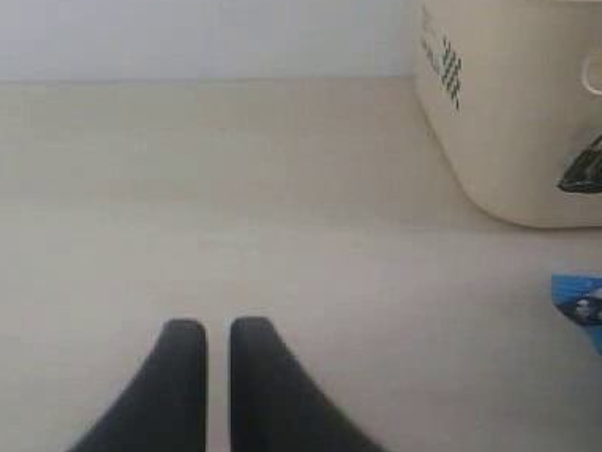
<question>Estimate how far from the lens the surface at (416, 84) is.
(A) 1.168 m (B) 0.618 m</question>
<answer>(B)</answer>
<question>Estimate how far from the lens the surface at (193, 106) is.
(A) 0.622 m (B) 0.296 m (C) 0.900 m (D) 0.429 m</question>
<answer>(A)</answer>
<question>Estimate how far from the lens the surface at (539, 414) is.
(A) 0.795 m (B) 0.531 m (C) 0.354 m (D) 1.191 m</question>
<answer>(C)</answer>
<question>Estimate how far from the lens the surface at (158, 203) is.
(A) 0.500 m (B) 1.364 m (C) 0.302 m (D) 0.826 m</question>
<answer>(A)</answer>
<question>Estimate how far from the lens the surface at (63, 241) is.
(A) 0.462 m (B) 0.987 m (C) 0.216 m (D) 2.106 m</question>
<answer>(A)</answer>
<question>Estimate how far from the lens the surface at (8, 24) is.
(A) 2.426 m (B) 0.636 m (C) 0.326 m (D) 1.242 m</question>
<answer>(B)</answer>
